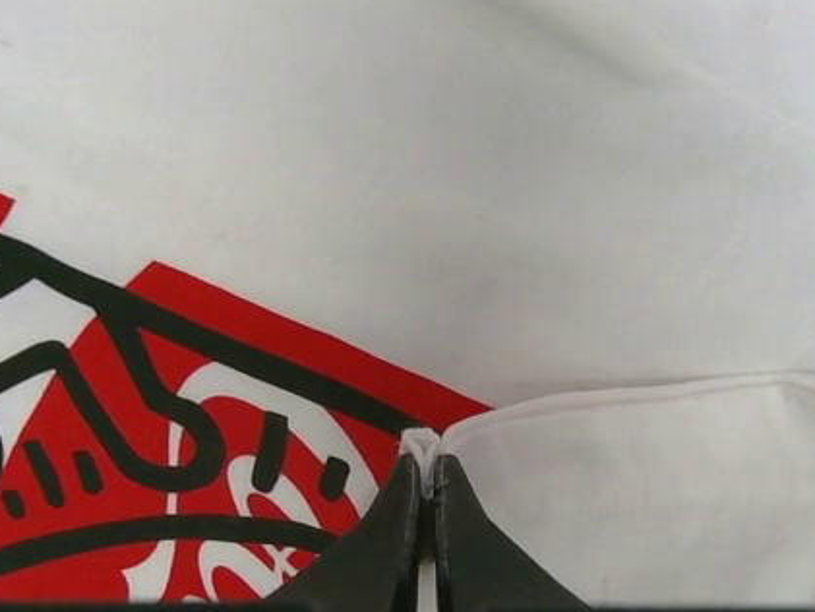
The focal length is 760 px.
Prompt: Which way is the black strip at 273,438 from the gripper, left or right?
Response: Left

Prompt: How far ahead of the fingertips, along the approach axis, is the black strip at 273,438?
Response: 1.0 in

